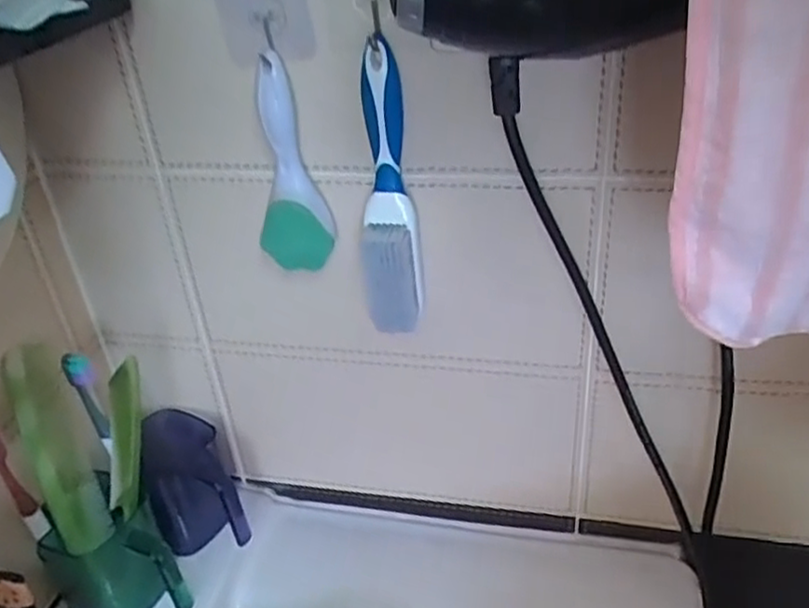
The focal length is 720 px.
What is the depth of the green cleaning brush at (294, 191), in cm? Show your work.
Edge pixels: (276, 51), (283, 267)
Physical span across the line of sight ≈ 14.0 cm
Apparent span = √((283 − 276)² + (267 − 51)²) = 216 px
Distance = focal length × physical span ÷ apparent span = 720 × 14.0 ÷ 216 = 46.7 cm
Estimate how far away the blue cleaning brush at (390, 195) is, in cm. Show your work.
Edge pixels: (369, 37), (399, 332)
Physical span across the line of sight ≈ 18.4 cm
Apparent span = √((399 − 369)² + (332 − 37)²) = 297 px
Distance = focal length × physical span ÷ apparent span = 720 × 18.4 ÷ 297 = 44.6 cm
